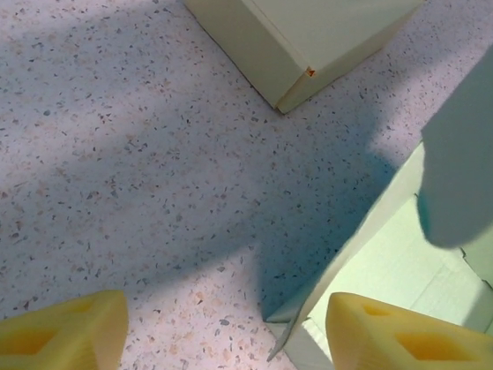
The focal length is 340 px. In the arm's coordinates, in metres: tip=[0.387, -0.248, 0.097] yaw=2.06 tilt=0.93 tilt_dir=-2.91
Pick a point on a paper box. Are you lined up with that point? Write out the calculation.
Paper box: pixel (295, 29)
Where the gripper would land if it went straight down: (171, 319)
Error right in the picture ~ 0.055 m
Error up in the picture ~ 0.160 m
Picture right, in the arm's axes = (cos(yaw), sin(yaw)) = (cos(2.06), sin(2.06)) = (-0.470, 0.883)
Picture up, in the arm's axes = (-sin(yaw), cos(yaw)) = (-0.883, -0.470)
Move = error right * picture right + error up * picture up = 0.055 * (-0.470, 0.883) + 0.160 * (-0.883, -0.470) = (-0.167, -0.027) m
New position = tip + move = (0.387, -0.248) + (-0.167, -0.027) = (0.220, -0.275) m
Distance to move = sqrt((-0.167)**2 + (-0.027)**2) = 0.169 m
Lined up (within 0.02 m)? 0.169 >= 0.02, so no
